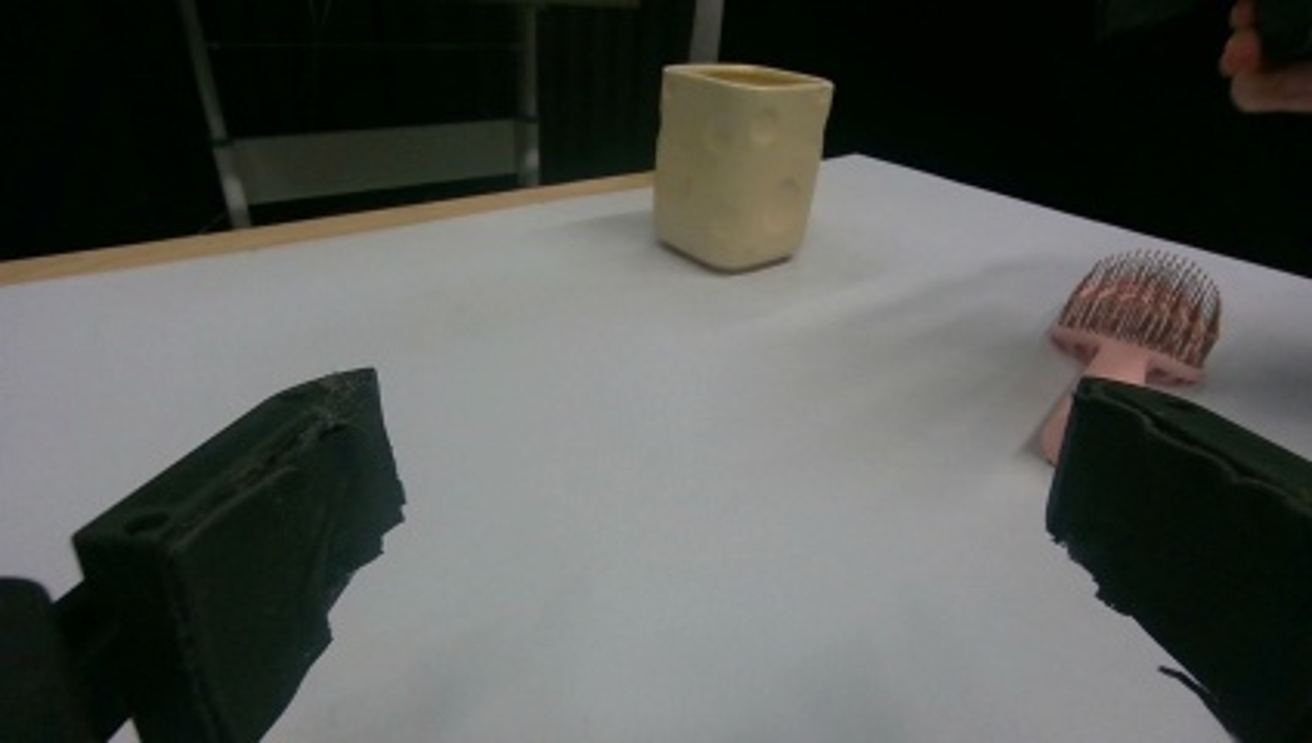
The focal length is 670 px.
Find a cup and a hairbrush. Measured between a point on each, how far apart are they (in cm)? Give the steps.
Cup: at (744, 112), depth ≈ 36.2 cm
Hairbrush: at (1137, 326), depth ≈ 33.5 cm
Offset across the image ≈ 22.8 cm
Depth offset = 36.2 − 33.5 = 2.7 cm
Total distance = √(offset across the image² + depth offset²) = √(22.8² + 2.7²) = 23.0 cm
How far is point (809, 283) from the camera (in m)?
0.41
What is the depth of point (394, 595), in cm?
18.9
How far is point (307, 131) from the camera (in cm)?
162.0
